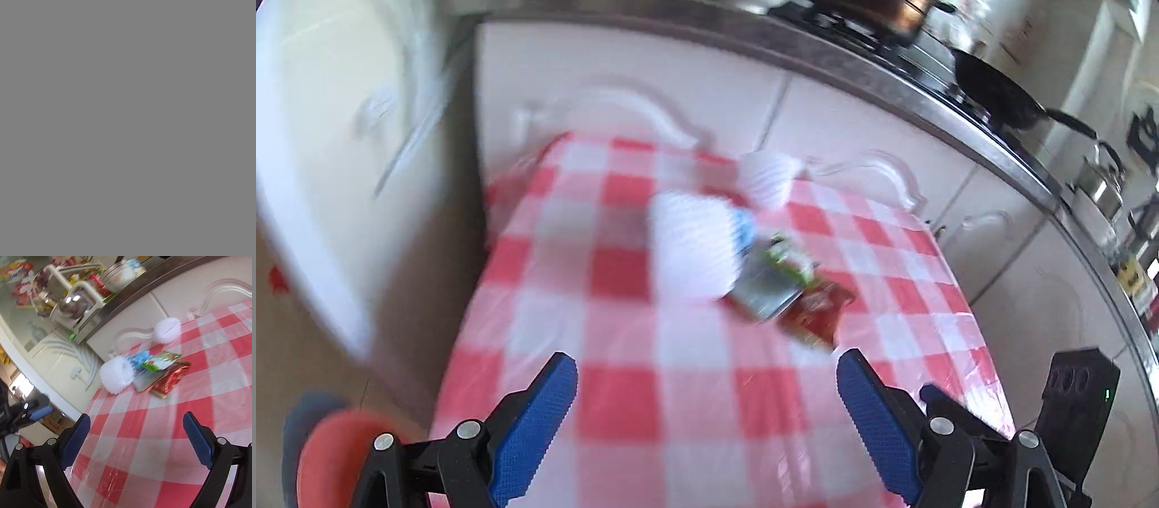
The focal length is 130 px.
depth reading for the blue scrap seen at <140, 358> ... 29.8 cm
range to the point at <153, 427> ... 18.3 cm
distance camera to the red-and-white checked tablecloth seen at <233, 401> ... 11.5 cm
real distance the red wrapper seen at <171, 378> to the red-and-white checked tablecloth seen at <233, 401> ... 10.7 cm
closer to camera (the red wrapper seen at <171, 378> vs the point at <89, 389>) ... the red wrapper seen at <171, 378>
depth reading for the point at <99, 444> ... 24.1 cm
